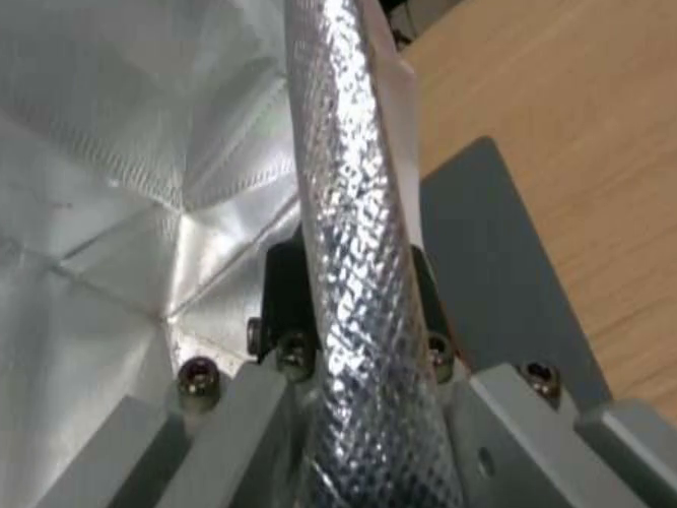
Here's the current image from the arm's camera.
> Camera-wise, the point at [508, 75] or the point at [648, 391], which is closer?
the point at [648, 391]
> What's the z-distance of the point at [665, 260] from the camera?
About 0.319 meters.
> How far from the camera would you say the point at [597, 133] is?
0.402 meters.
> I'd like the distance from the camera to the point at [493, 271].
I'd estimate 0.399 meters.
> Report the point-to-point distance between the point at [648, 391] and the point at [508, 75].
That's roughly 0.300 meters.
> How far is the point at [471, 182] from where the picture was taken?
Its depth is about 0.468 meters.
